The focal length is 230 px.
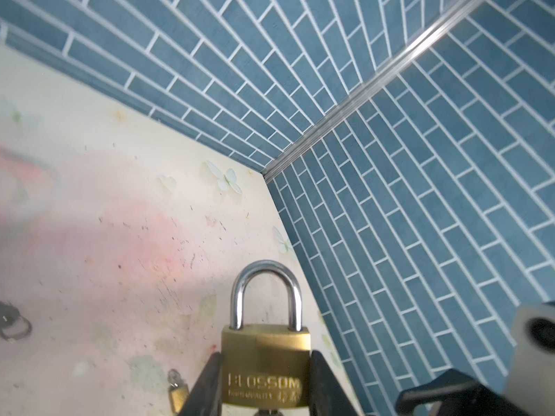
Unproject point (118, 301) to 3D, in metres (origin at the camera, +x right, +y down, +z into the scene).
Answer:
(-0.185, 0.101, 0.253)

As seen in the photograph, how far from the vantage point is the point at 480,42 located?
1.992 feet

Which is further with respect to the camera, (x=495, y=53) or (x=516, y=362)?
(x=495, y=53)

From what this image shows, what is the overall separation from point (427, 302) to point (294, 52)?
617 mm

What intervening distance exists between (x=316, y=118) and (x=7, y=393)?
0.78m

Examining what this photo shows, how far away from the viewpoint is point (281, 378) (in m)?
0.08

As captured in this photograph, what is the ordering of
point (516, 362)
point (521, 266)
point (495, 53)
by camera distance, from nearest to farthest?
point (516, 362), point (521, 266), point (495, 53)

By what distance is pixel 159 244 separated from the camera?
336 mm

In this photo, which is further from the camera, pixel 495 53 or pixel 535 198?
pixel 495 53

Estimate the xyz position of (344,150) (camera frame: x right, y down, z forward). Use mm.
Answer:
(201, -156, 733)

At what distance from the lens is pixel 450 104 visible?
24.20 inches

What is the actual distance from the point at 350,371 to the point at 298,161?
2.001 ft

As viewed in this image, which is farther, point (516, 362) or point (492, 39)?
point (492, 39)

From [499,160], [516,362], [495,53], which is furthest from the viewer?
[495,53]

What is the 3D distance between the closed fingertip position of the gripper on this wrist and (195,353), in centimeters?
25.7

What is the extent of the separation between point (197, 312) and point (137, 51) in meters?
0.42

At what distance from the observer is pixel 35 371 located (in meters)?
0.17

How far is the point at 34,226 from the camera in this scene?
0.23 metres

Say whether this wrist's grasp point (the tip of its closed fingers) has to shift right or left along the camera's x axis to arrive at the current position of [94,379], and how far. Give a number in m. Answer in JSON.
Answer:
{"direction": "left", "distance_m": 0.168}

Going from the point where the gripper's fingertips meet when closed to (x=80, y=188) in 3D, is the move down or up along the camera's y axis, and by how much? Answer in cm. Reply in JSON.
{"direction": "up", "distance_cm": 8.2}

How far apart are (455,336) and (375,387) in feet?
0.74

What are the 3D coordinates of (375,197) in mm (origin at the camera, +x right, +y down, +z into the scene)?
(268, -24, 665)

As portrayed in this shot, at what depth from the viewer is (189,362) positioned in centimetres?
28.0

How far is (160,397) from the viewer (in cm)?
23.3

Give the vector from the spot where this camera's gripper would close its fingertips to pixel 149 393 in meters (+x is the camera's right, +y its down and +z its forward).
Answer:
(-0.131, 0.127, 0.139)

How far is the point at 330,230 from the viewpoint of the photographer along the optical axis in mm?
715

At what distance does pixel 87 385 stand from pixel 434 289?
0.66m
